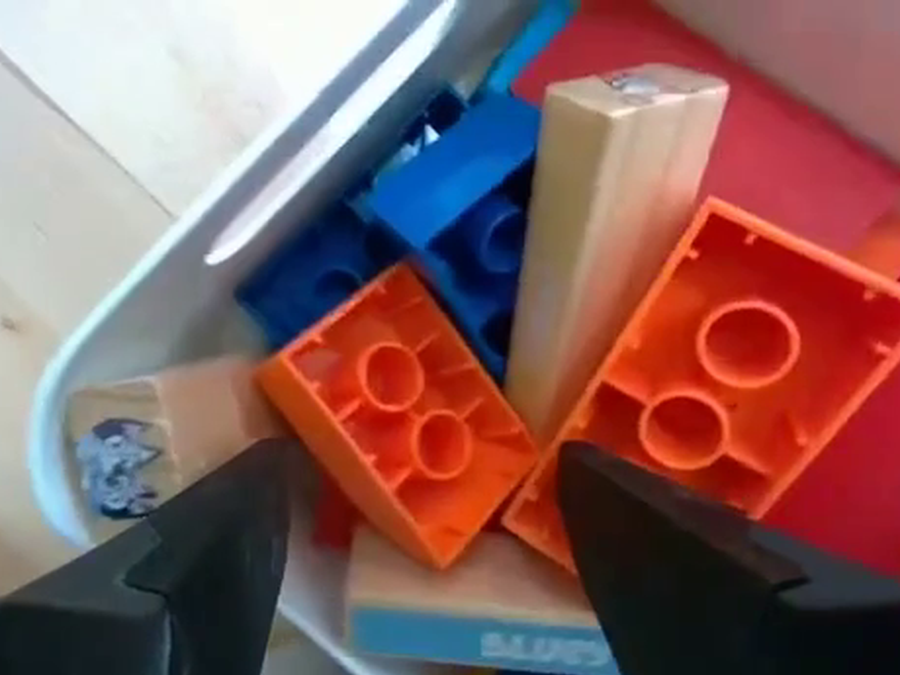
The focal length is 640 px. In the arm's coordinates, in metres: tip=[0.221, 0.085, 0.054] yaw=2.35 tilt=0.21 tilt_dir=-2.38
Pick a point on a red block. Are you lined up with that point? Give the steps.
Red block: pixel (795, 169)
Where the gripper would land: (431, 453)
Offset right in the picture ≈ 0.065 m
Offset up in the picture ≈ 0.051 m
Picture right, in the arm's axes = (cos(yaw), sin(yaw)) = (cos(2.35), sin(2.35)) = (-0.703, 0.711)
Picture up, in the arm's axes = (-sin(yaw), cos(yaw)) = (-0.711, -0.703)
Move = offset right · picture right + offset up · picture up = 0.065 · (-0.703, 0.711) + 0.051 · (-0.711, -0.703) = (-0.082, 0.010) m
Target = tip + move = (0.221, 0.085) + (-0.082, 0.010) = (0.139, 0.095) m
Length of the move = √((-0.082)² + 0.010²) = 0.083 m
Lined up (within 0.02 m)? 0.083 ≥ 0.02, so no
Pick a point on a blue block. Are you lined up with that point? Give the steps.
Blue block: pixel (333, 257)
Where the gripper would land: (431, 453)
Offset right in the picture ≈ -0.018 m
Offset up in the picture ≈ 0.035 m
Picture right, in the arm's axes = (cos(yaw), sin(yaw)) = (cos(2.35), sin(2.35)) = (-0.703, 0.711)
Picture up, in the arm's axes = (-sin(yaw), cos(yaw)) = (-0.711, -0.703)
Move = offset right · picture right + offset up · picture up = -0.018 · (-0.703, 0.711) + 0.035 · (-0.711, -0.703) = (-0.012, -0.037) m
Target = tip + move = (0.221, 0.085) + (-0.012, -0.037) = (0.209, 0.048) m
Length of the move = √((-0.012)² + (-0.037)²) = 0.039 m
Lined up (within 0.02 m)? 0.039 ≥ 0.02, so no
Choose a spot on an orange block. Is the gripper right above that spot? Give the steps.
Orange block: pixel (382, 390)
Where the gripper would land: (431, 453)
Offset right in the picture ≈ -0.009 m
Offset up in the picture ≈ 0.011 m
Picture right, in the arm's axes = (cos(yaw), sin(yaw)) = (cos(2.35), sin(2.35)) = (-0.703, 0.711)
Picture up, in the arm's axes = (-sin(yaw), cos(yaw)) = (-0.711, -0.703)
Move = offset right · picture right + offset up · picture up = -0.009 · (-0.703, 0.711) + 0.011 · (-0.711, -0.703) = (-0.001, -0.014) m
Target = tip + move = (0.221, 0.085) + (-0.001, -0.014) = (0.220, 0.071) m
Length of the move = √((-0.001)² + (-0.014)²) = 0.014 m
Lined up (within 0.02 m)? 0.014 < 0.02, so yes
